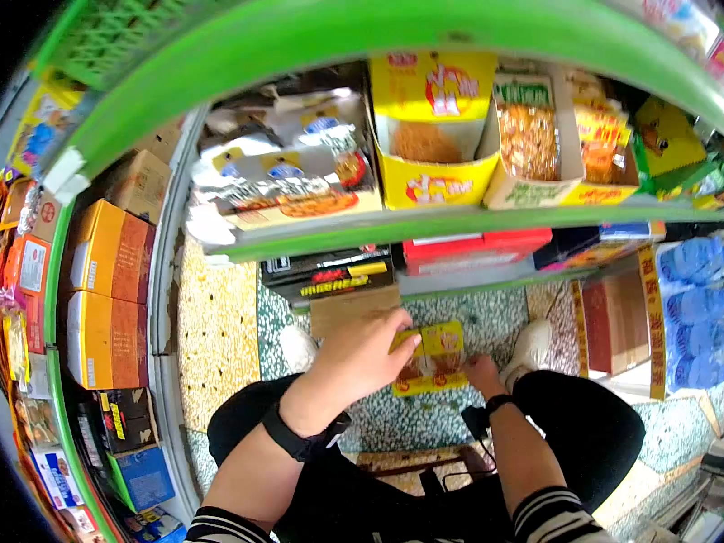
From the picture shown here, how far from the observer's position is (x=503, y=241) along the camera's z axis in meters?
0.410

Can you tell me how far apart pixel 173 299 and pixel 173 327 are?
10.3cm

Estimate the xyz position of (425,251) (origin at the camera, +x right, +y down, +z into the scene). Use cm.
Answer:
(10.5, -3.3, 45.9)

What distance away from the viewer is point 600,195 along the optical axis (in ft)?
0.799

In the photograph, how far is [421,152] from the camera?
26.7 centimetres

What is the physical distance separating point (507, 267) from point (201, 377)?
1.006 meters

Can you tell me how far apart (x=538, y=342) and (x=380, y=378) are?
22.09 inches

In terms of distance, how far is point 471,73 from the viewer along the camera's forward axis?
0.186m

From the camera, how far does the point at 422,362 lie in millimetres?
694

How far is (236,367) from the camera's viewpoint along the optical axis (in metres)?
0.802

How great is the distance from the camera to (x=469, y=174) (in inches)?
8.96

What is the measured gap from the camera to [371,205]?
321mm

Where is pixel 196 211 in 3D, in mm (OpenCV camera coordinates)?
(-224, -79, 322)

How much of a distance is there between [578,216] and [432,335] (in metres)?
0.486

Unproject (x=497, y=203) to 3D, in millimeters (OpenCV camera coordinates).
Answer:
(148, -76, 275)

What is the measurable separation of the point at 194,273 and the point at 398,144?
3.005ft

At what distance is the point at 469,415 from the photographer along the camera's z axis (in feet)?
1.410

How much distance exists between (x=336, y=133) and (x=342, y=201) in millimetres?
76
